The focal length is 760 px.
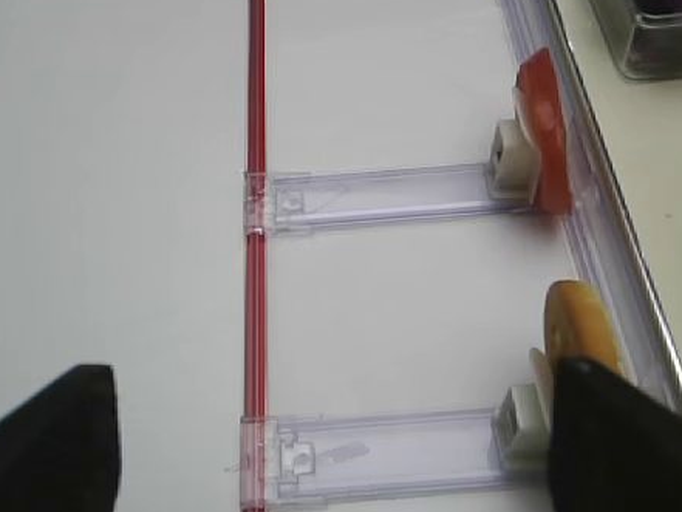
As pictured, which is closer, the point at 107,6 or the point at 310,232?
the point at 310,232

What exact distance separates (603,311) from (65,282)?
0.260 meters

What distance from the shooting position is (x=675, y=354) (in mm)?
325

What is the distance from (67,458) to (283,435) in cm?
24.5

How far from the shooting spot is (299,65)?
467 millimetres

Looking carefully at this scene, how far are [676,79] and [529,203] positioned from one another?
0.423ft

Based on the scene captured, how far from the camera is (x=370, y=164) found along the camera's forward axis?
422 mm

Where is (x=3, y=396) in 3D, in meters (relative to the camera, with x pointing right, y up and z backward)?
(-0.158, -0.066, -0.355)

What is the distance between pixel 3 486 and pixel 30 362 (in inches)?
11.94

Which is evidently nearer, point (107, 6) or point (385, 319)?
point (385, 319)

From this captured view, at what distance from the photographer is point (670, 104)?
433 mm

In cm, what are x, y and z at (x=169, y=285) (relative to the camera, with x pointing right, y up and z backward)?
(-8.7, -1.5, -38.3)

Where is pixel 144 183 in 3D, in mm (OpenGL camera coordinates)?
(-109, 40, -419)

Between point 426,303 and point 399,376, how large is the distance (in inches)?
1.61

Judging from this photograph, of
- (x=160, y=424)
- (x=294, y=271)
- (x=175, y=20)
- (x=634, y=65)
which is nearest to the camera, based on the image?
(x=160, y=424)

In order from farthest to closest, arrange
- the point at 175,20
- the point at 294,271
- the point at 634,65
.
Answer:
the point at 175,20 → the point at 634,65 → the point at 294,271

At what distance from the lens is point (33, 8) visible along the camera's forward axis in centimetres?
50.1

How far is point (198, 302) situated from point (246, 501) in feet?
0.335

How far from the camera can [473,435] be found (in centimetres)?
33.5

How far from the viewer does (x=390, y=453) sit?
0.333m

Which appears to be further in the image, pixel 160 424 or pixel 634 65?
pixel 634 65

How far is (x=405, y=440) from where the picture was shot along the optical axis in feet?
1.102

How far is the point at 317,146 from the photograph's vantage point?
0.430 meters
